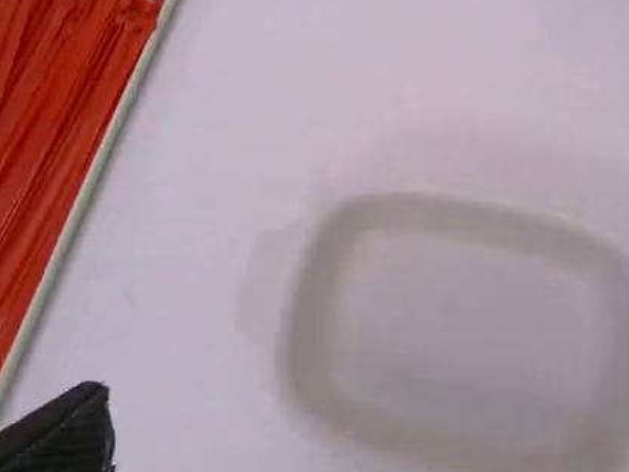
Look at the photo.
Prompt: I'd like to know the distance between the dish located at (466, 332) and point (404, 34).
[A] 2.2 inches
[B] 7.7 inches
[C] 1.2 inches
[D] 4.1 inches
Response: [B] 7.7 inches

Prompt: distance camera the dish located at (466, 332)
[A] 13.2 inches
[B] 1.3 inches
[C] 2.9 inches
[D] 6.2 inches
Response: [A] 13.2 inches

Prompt: how far point (529, 200) from point (37, 58)
[A] 28.4 inches
[B] 13.1 inches
Response: [B] 13.1 inches

Prompt: the depth at point (37, 58)?
[A] 16.0 inches
[B] 39.2 inches
[C] 10.2 inches
[D] 25.0 inches
Response: [A] 16.0 inches

Prompt: Estimate how far from the lens point (587, 291) is.
[A] 56.2 inches
[B] 12.8 inches
[C] 26.8 inches
[D] 117.6 inches
Response: [B] 12.8 inches

Prompt: What depth would a depth sensor at the camera report for point (529, 200)?
[A] 46.9 inches
[B] 13.7 inches
[C] 20.6 inches
[D] 31.1 inches
Response: [B] 13.7 inches

